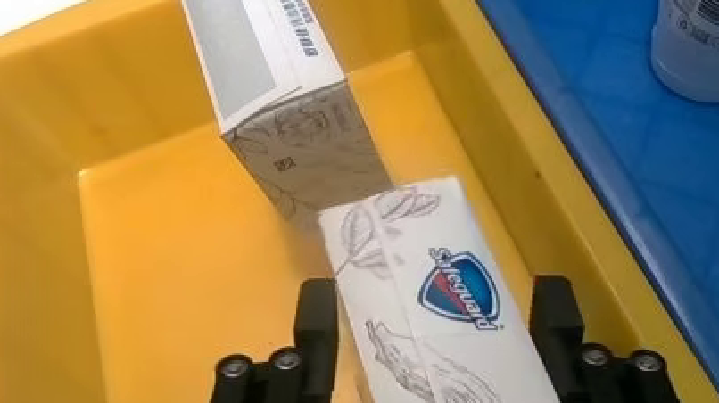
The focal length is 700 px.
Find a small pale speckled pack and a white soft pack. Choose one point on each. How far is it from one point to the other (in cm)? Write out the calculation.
Small pale speckled pack: at (272, 88), depth ≈ 16.1 cm
White soft pack: at (438, 318), depth ≈ 14.5 cm
Difference across the image ≈ 6.3 cm
Depth difference = 16.1 - 14.5 = 1.6 cm
Total distance = √(difference across the image² + depth difference²) = √(6.3² + 1.6²) = 6.5 cm
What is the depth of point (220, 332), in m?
0.259
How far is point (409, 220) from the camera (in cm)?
15.7
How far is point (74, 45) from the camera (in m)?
0.253
